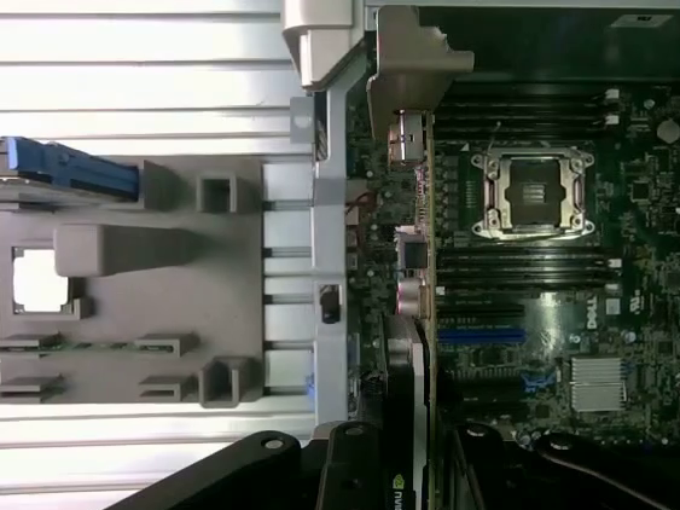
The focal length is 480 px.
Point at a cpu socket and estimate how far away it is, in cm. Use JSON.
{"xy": [533, 185], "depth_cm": 39.3}
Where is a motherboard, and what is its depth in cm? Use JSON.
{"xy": [562, 195], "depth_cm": 39.3}
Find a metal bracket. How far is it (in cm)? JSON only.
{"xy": [425, 64], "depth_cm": 12.2}
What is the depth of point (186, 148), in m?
0.405
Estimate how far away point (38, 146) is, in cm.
25.1
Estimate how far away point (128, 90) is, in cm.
40.3
